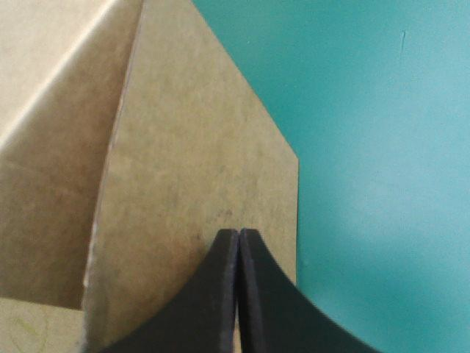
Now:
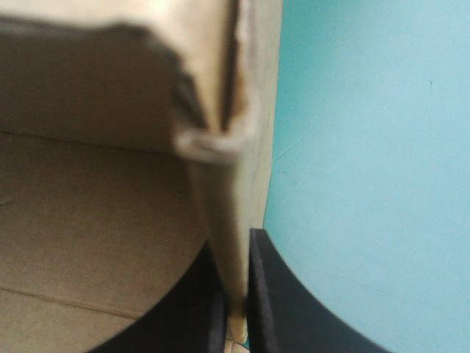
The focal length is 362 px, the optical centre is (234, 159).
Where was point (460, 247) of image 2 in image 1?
[397, 201]
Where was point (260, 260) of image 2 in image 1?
on the gripper
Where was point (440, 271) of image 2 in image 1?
[374, 221]
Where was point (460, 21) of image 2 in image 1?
out of view
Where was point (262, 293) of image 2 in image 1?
on the gripper
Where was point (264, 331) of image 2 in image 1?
on the gripper
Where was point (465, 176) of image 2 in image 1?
[415, 135]
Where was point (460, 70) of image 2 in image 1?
[434, 21]
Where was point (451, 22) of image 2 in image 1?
out of view
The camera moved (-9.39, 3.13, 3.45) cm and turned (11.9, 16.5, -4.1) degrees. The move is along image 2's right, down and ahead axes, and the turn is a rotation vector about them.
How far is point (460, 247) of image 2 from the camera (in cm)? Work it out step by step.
Match in image 1: (397, 201)
Lens distortion: small
Without the rotation = (397, 201) rotated by (-11.9, -16.5, 4.1) degrees = (282, 282)
Shift in x = 282 - 460 = -178 px
Pixels from centre = 282 - 234 = 48 px
Depth = (focal length * move right - pixels from centre * move ahead) / shift = (362 * (-9.39) - 48 * 3.45) / (-178) = (-3399.18 - 165.6) / (-178) = -3564.78 / (-178) = 20.0 cm
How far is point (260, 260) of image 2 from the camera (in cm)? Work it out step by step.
Match in image 1: it moves with the camera, so can't triangulate
Depth by eye ≈ 9.6 cm
